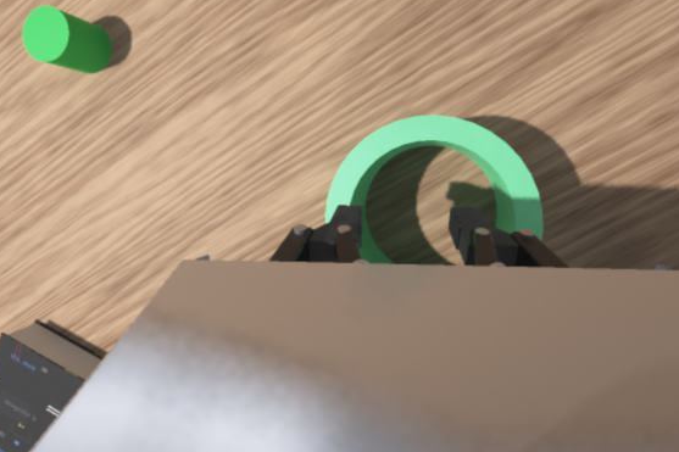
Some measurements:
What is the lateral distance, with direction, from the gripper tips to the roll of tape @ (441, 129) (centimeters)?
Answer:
right by 1.8 cm
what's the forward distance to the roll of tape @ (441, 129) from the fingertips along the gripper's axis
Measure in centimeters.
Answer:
3.0 cm
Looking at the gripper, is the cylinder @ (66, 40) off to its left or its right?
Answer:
left
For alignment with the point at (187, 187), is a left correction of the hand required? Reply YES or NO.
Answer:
YES
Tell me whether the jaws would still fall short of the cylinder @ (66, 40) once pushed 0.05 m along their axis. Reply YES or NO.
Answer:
YES
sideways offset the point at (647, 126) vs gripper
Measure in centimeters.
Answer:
right by 13.1 cm
